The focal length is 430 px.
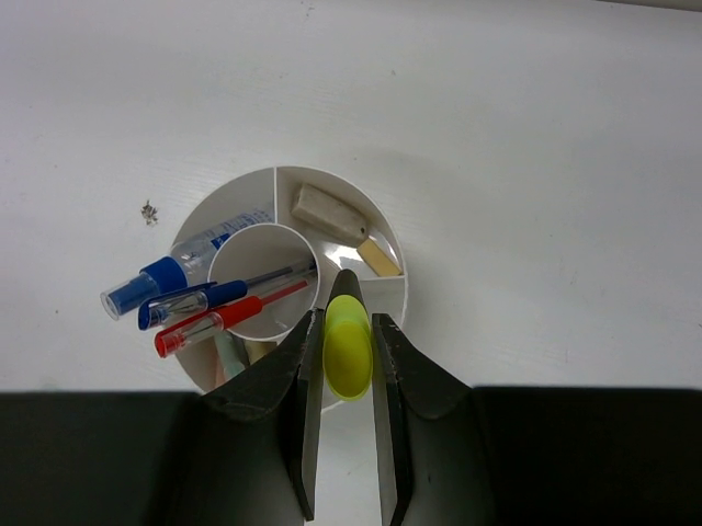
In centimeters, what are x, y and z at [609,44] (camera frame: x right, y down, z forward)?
(20.6, -17.1, 33.6)

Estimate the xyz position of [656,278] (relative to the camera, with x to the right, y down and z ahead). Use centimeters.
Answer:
(21.8, 1.2, 30.1)

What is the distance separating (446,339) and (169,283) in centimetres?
19.4

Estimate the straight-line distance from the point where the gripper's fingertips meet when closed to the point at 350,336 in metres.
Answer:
0.024

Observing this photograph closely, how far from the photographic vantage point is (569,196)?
321mm

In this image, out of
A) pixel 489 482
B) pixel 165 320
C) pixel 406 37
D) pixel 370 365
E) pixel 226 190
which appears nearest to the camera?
pixel 489 482

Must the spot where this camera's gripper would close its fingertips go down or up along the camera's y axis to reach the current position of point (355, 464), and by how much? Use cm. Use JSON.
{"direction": "down", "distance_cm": 12.6}

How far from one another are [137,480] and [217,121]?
0.391 metres

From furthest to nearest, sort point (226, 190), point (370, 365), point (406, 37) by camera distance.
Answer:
1. point (406, 37)
2. point (226, 190)
3. point (370, 365)

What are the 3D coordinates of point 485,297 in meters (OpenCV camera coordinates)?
(0.102, 0.027, 0.318)

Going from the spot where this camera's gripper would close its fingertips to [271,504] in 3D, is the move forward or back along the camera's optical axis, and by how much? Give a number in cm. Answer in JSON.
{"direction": "back", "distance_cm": 8.7}

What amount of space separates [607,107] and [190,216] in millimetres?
316

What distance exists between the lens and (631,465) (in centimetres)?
3.0

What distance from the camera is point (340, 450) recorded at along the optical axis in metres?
0.315

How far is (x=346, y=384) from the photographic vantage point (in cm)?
12.3

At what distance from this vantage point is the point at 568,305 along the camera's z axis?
1.010 feet

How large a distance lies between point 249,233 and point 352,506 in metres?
0.211

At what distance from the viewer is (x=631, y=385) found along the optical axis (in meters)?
0.292

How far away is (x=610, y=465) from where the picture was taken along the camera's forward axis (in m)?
0.030

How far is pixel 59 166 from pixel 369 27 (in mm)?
311

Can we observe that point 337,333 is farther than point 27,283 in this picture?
No

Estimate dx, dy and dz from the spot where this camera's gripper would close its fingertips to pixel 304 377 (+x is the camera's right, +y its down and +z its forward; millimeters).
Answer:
(-9, 3, -61)

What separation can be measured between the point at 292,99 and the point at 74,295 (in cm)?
25.6

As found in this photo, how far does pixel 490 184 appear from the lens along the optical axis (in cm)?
33.2

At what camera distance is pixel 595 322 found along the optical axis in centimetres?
30.3

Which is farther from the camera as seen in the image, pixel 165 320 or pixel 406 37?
pixel 406 37

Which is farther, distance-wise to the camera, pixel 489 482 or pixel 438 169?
pixel 438 169
